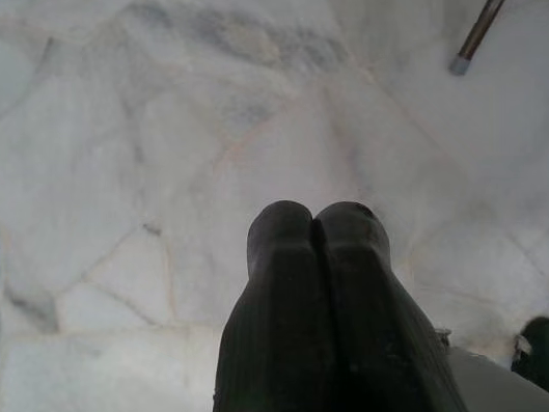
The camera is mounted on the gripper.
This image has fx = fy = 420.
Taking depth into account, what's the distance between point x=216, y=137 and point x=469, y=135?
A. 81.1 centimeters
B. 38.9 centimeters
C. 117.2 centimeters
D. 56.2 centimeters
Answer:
B
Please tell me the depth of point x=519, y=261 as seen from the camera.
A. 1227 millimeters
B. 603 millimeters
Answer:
B
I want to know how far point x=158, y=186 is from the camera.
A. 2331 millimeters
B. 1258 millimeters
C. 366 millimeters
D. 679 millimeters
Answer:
D
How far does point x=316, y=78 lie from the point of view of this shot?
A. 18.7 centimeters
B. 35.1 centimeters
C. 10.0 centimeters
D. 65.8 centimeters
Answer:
D
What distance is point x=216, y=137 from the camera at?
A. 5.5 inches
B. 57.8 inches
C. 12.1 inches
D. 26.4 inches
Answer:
D
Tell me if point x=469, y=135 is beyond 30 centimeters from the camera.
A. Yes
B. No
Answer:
A
